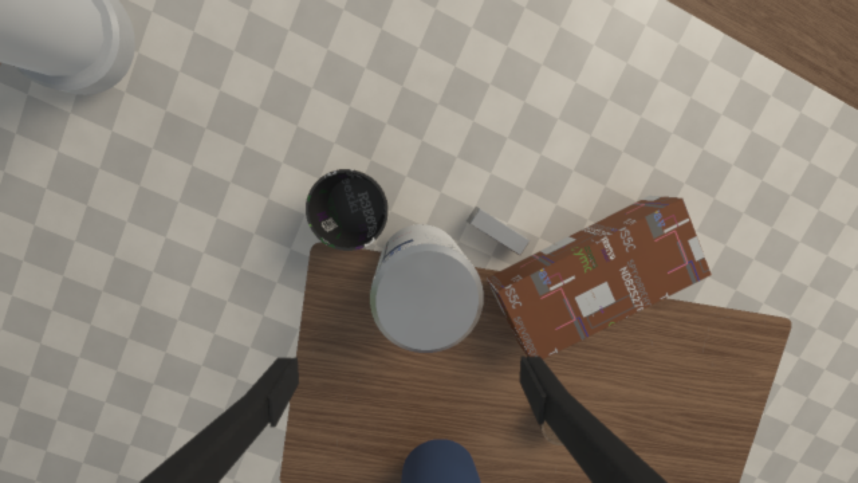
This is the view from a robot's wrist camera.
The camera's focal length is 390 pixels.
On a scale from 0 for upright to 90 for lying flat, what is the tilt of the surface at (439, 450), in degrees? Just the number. 5
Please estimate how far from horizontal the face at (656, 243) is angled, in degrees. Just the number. 0
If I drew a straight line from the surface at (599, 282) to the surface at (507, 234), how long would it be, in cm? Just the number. 9
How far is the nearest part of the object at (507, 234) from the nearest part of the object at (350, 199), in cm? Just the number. 7
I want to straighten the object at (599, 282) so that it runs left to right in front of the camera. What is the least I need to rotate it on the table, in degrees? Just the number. 27
